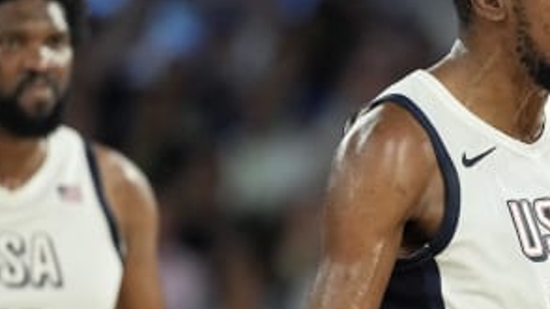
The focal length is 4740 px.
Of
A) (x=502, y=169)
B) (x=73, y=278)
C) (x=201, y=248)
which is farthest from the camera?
(x=201, y=248)

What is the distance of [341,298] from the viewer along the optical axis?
36.8 ft

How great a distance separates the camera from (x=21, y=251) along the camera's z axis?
46.9 ft

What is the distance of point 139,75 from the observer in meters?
27.3

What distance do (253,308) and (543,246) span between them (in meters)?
13.5

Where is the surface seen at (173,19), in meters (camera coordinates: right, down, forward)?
(-0.61, -0.80, 28.34)

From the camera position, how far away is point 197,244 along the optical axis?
84.3 feet

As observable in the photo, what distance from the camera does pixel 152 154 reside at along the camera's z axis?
85.6ft

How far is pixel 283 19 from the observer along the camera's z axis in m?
28.1

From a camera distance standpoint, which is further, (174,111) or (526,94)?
(174,111)

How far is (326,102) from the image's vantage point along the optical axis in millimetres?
26992

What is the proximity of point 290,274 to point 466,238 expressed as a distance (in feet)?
45.6

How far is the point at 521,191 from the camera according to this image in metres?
11.7

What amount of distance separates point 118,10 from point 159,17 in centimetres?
31

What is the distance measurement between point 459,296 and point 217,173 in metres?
14.8

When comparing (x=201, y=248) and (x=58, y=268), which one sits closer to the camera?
(x=58, y=268)

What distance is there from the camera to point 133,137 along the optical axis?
26.4 meters

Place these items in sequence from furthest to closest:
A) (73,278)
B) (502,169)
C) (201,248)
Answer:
(201,248)
(73,278)
(502,169)

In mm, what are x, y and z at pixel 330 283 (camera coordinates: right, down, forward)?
(131, 306, 11246)

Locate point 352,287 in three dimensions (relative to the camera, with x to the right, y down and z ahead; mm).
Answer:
(184, 314, 11221)

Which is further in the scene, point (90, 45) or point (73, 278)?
point (90, 45)

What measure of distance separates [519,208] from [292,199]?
14347mm

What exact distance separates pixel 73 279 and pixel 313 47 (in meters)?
13.3
